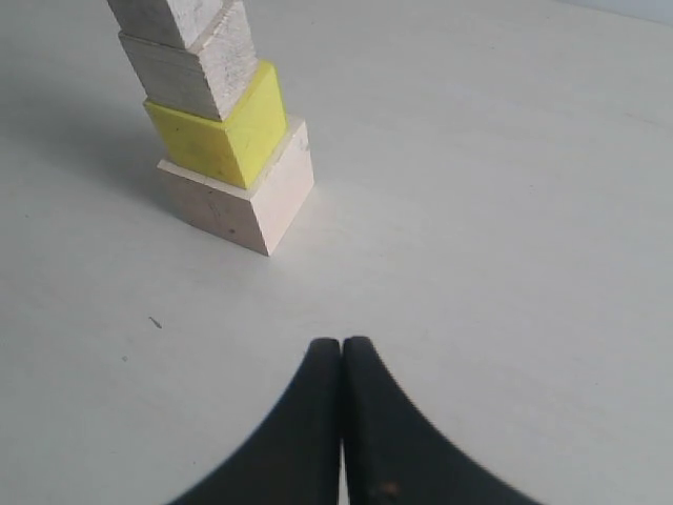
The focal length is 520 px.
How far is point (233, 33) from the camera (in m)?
0.284
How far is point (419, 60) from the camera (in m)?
0.524
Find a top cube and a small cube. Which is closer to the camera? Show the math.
Top cube: pixel (174, 23), depth ≈ 25.2 cm
Small cube: pixel (253, 218), depth ≈ 36.8 cm
Compare the depths: 25.2 < 36.8
Closer: top cube
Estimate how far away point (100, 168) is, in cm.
47.4
